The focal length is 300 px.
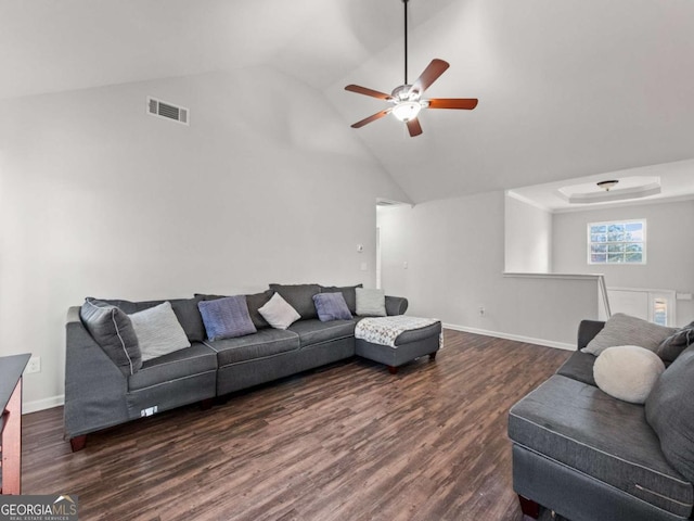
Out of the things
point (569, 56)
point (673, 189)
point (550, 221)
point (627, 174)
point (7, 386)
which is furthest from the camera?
point (550, 221)

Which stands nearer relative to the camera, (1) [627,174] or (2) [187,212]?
(2) [187,212]

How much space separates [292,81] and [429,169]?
2563mm

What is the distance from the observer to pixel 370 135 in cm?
502

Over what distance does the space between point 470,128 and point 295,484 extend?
438cm

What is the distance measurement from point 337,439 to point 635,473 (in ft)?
5.12

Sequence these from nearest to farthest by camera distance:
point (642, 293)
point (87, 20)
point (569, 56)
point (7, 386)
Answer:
point (7, 386)
point (87, 20)
point (569, 56)
point (642, 293)

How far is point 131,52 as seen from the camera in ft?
8.45

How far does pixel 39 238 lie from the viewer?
8.36 feet

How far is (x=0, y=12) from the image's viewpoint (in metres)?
1.76

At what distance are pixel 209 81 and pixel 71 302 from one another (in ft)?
8.88

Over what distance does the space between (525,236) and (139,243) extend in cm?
617

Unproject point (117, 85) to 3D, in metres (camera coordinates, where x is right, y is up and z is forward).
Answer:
(-2.20, 1.68, 2.92)

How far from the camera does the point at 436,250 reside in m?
5.84

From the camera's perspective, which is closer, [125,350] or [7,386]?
[7,386]

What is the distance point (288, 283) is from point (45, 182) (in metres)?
2.63

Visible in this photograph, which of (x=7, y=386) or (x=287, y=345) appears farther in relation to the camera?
(x=287, y=345)

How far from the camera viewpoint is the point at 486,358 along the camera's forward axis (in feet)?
12.5

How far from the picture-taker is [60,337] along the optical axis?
2625mm

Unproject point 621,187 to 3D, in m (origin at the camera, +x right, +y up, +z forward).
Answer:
(4.91, 1.31, 5.43)

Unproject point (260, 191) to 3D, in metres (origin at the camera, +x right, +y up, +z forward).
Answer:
(-1.13, 0.90, 3.98)

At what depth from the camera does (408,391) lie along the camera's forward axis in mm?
2875

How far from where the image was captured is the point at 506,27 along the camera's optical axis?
2902 mm
